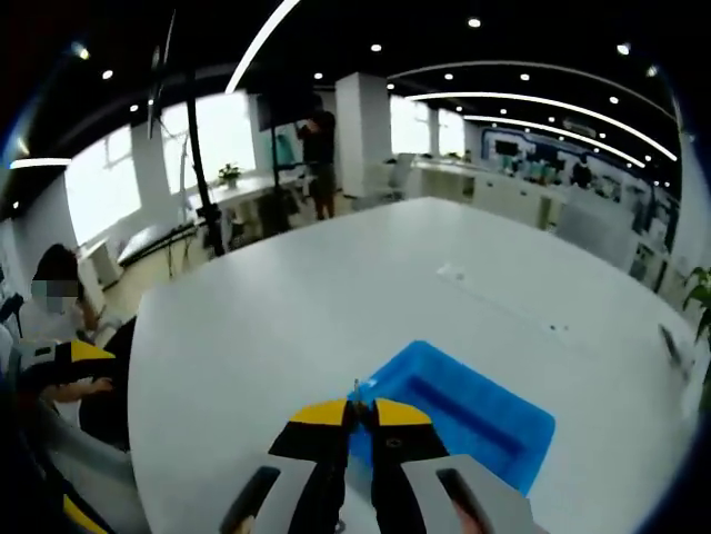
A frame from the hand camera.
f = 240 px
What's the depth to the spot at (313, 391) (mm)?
239
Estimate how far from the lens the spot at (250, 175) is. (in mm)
3146
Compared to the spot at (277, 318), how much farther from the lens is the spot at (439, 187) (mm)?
2466
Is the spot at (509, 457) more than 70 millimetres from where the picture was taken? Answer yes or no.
Yes
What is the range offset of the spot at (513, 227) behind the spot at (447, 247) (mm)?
136
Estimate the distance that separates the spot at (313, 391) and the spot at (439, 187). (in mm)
3137
